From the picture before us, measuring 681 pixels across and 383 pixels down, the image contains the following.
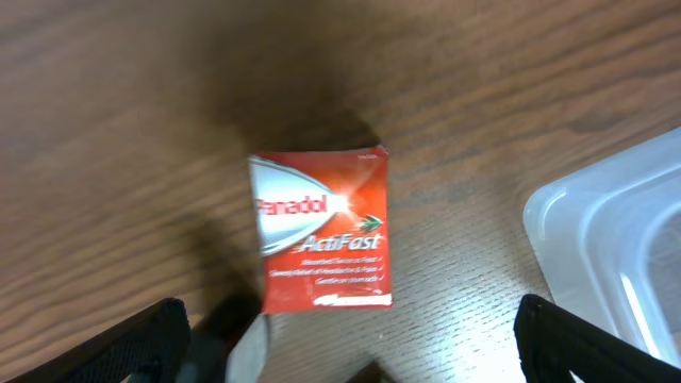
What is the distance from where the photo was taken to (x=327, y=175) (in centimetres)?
17.1

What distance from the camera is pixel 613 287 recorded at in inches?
7.86

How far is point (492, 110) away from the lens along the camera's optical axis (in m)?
0.20

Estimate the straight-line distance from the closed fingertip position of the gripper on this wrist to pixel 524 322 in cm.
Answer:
4.9

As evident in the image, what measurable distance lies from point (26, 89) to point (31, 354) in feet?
0.58

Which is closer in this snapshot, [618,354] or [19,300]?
[618,354]

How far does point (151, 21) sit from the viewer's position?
0.681 feet

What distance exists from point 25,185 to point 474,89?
28.9 cm

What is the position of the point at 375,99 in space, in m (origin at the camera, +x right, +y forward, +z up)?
(0.019, 0.202, 0.054)

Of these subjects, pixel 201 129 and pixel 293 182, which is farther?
pixel 201 129

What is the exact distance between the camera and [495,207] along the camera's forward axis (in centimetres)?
20.1

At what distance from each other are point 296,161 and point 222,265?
9.2cm

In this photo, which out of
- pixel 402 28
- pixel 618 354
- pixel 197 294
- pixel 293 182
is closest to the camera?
pixel 618 354

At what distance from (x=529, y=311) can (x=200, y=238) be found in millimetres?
188

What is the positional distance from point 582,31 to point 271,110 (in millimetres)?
181

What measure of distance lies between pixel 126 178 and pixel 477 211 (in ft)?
0.71

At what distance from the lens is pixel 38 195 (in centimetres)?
22.3

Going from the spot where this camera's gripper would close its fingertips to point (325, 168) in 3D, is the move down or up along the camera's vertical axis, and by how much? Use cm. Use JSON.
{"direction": "up", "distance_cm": 4.5}

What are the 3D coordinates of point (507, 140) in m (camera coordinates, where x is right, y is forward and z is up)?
(0.095, 0.198, 0.030)

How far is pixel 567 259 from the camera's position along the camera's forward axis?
0.20 metres

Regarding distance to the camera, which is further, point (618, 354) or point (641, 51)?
point (641, 51)

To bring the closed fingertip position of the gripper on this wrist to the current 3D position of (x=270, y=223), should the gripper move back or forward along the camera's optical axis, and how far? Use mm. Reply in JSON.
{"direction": "forward", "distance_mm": 79}

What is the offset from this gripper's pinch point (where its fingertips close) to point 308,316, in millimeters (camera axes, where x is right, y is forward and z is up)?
(-20, 120, -44)

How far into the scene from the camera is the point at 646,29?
187 mm

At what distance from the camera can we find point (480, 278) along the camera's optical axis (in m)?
0.20

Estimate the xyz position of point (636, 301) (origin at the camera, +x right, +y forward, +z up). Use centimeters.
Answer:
(17.2, 20.0, -6.4)

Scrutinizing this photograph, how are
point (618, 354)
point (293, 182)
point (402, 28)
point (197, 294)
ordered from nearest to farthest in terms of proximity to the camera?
1. point (618, 354)
2. point (293, 182)
3. point (402, 28)
4. point (197, 294)
